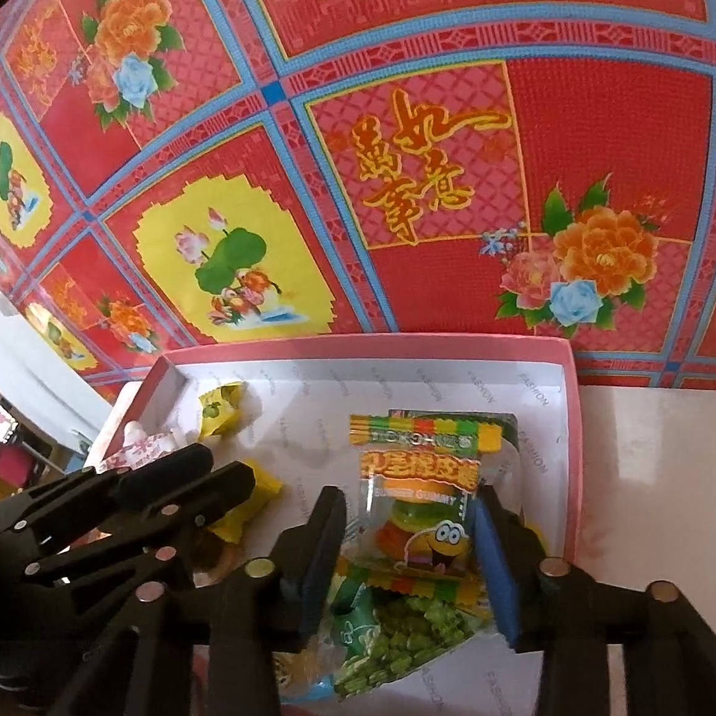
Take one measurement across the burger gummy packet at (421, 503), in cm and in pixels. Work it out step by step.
True size ≈ 5.1 cm
Edges: (417, 575), (426, 417)
Apparent size = sqrt((426 - 417)^2 + (575 - 417)^2) = 158 px
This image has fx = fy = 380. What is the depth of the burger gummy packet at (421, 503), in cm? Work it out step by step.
Depth = focal length * true size / apparent size = 380 * 5.1 / 158 = 12.3 cm
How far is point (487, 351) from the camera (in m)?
0.172
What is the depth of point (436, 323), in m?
0.174
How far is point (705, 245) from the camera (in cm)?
9.9
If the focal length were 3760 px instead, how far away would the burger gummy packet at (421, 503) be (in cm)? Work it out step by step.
Depth = focal length * true size / apparent size = 3760 * 5.1 / 158 = 121.4 cm
